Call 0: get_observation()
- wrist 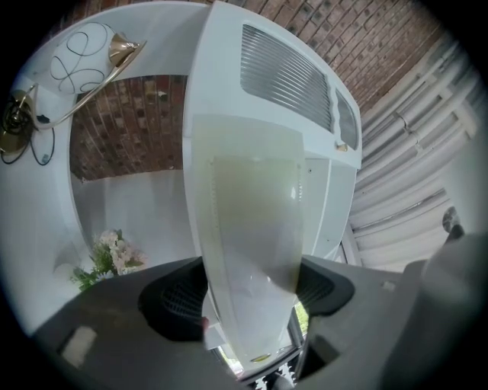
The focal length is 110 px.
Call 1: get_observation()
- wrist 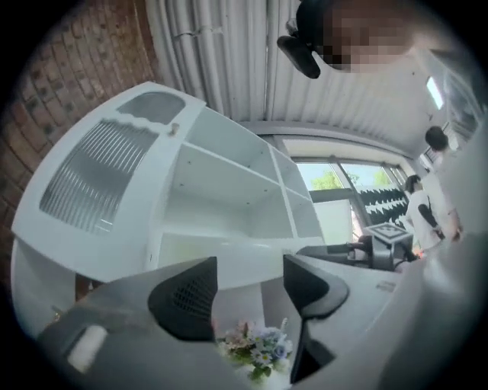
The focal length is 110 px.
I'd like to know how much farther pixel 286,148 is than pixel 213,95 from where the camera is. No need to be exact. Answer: 68 centimeters
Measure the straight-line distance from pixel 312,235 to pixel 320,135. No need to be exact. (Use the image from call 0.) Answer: 27 centimeters
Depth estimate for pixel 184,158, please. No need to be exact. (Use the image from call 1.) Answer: 30 centimeters
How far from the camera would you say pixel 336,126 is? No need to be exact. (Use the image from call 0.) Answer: 21 centimeters
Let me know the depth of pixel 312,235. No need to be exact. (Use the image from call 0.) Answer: 31 centimeters
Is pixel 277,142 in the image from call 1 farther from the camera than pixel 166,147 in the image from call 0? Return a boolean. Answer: true
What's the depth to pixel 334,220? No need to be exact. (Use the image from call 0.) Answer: 49 centimeters
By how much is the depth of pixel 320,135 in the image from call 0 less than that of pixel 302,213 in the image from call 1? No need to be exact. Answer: 45 centimeters
